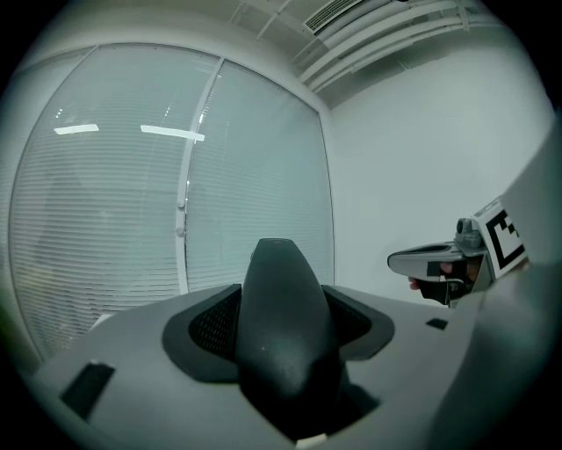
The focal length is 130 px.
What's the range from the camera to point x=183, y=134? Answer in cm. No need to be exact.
45 cm
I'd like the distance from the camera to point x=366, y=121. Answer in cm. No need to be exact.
105 cm
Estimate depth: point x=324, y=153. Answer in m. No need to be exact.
1.14 m
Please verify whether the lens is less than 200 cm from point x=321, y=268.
yes
